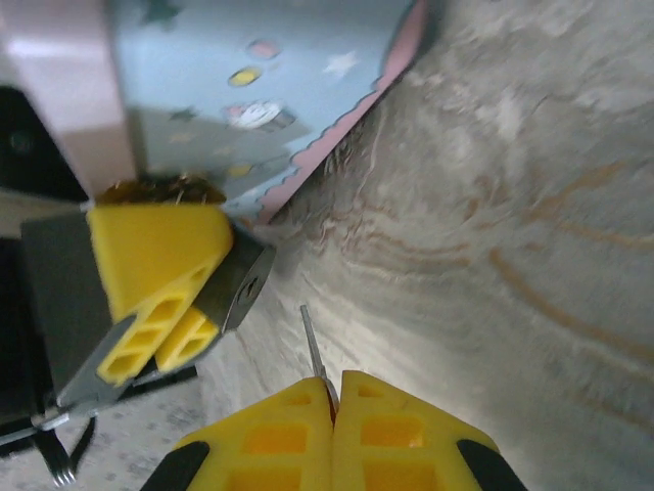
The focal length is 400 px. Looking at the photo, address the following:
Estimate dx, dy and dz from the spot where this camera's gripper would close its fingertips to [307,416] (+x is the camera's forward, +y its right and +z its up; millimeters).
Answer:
(-22, -5, 5)

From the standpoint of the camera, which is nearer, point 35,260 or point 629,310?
point 629,310

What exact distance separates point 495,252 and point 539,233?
0.44 inches

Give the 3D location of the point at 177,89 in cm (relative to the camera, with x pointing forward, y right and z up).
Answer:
(7.5, -2.9, 2.9)

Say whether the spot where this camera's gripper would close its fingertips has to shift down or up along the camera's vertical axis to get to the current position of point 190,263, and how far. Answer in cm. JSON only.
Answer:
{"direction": "up", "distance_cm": 3.1}

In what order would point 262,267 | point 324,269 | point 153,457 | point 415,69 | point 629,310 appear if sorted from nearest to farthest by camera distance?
point 629,310, point 415,69, point 262,267, point 324,269, point 153,457

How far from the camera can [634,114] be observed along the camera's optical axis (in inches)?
2.23

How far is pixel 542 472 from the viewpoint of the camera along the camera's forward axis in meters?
0.08

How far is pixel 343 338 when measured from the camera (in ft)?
0.49

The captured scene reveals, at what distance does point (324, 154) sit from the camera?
4.96 inches

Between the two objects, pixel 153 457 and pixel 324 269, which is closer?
pixel 324 269

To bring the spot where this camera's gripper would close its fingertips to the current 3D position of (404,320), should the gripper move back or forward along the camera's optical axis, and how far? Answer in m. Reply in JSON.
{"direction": "forward", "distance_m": 0.020}

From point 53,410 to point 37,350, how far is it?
0.054 feet

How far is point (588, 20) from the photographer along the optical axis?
0.199 feet

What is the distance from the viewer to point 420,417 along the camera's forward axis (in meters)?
0.07

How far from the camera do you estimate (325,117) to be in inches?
4.00

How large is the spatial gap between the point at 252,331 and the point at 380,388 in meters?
0.21

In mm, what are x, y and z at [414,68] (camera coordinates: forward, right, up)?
(98, 21, 43)

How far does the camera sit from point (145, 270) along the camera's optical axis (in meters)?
0.10

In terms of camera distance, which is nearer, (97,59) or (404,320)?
(97,59)

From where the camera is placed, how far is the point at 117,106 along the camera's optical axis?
0.243 feet

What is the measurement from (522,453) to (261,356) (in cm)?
20.5

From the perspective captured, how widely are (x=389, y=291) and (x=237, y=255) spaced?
4.6 cm

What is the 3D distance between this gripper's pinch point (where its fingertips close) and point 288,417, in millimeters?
24

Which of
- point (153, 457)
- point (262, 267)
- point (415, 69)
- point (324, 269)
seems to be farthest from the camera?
point (153, 457)

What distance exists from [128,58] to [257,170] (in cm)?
6.0

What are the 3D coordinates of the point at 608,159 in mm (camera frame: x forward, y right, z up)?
(60, 43, 13)
